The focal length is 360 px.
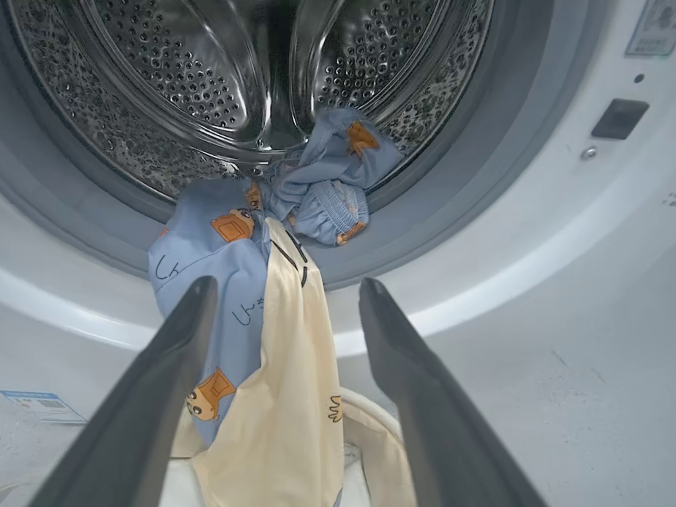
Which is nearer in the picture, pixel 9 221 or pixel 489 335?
pixel 9 221

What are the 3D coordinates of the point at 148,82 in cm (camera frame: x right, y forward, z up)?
(-27.4, 48.3, 25.0)

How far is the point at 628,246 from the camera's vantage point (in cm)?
26.2

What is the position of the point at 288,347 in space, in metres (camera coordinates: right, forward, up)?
(-0.041, 0.289, -0.077)

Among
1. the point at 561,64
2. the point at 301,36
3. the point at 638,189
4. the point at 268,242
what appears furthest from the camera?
the point at 301,36

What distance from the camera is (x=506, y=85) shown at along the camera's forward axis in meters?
0.205

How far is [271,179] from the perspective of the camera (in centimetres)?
33.0

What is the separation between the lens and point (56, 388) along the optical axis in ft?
1.129

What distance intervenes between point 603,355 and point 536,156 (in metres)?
0.656

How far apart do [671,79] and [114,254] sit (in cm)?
35.1

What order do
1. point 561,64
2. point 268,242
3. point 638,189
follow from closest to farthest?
1. point 561,64
2. point 638,189
3. point 268,242

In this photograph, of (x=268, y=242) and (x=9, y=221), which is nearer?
(x=9, y=221)

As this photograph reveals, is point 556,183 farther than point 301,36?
No

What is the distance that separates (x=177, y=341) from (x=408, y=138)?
272mm

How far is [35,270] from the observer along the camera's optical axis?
0.239 metres

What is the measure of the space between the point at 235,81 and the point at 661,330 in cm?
94.2

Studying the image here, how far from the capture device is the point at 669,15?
166mm

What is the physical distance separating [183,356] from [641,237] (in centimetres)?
30.2

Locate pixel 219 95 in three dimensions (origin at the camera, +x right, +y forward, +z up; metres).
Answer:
(-0.180, 0.522, 0.242)

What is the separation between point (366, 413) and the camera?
1.167ft

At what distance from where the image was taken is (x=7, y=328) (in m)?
0.257

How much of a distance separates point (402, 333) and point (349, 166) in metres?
0.244

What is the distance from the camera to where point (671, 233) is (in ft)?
0.844
